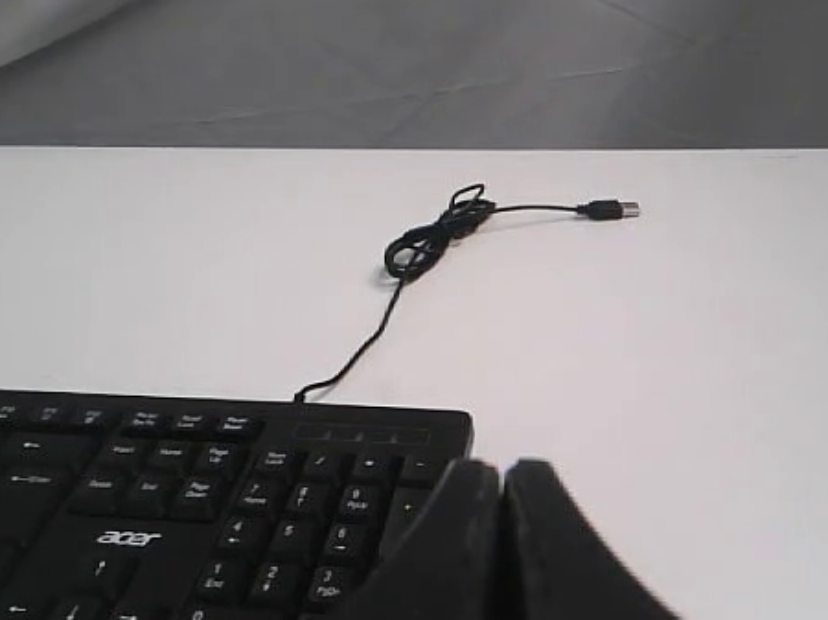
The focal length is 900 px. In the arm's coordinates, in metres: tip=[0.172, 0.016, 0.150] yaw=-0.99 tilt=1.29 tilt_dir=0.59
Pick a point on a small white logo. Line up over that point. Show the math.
Small white logo: pixel (131, 541)
Spot straight below the gripper: below the image
Error right in the image ≈ -0.121 m
Error up in the image ≈ 0.121 m
Image right, in the arm's axes = (cos(yaw), sin(yaw)) = (cos(-0.99), sin(-0.99)) = (0.549, -0.836)
Image up, in the arm's axes = (-sin(yaw), cos(yaw)) = (0.836, 0.549)
Move = error right · image right + error up · image up = -0.121 · (0.549, -0.836) + 0.121 · (0.836, 0.549) = (0.035, 0.168) m
Goal = tip + move = (0.172, 0.016) + (0.035, 0.168) = (0.207, 0.184) m
Distance to move = √(0.035² + 0.168²) = 0.172 m
Lined up before moving (within 0.02 m)? 0.172 ≥ 0.02, so no
